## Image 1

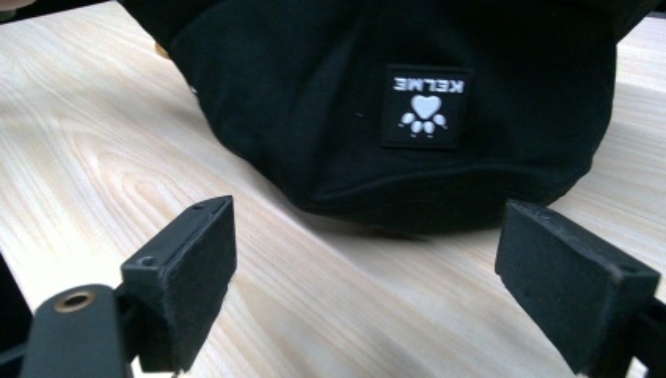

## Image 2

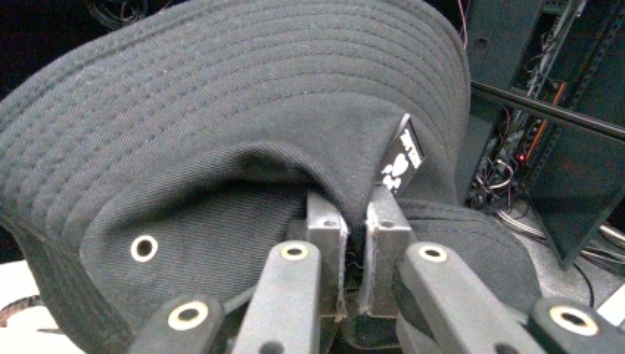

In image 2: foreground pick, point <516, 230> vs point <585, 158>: Point <585, 158>.
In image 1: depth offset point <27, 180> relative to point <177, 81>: -9.3 cm.
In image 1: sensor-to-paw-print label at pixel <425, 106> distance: 13.0 cm.
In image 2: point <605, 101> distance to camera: 125.9 cm.
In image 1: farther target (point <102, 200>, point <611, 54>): Point <102, 200>.
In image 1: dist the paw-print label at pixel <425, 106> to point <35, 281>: 19.4 cm.
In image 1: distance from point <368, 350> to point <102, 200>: 17.3 cm.
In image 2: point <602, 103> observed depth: 127.6 cm.
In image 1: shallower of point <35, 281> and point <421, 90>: Point <421, 90>.
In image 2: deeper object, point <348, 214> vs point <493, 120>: Point <493, 120>.
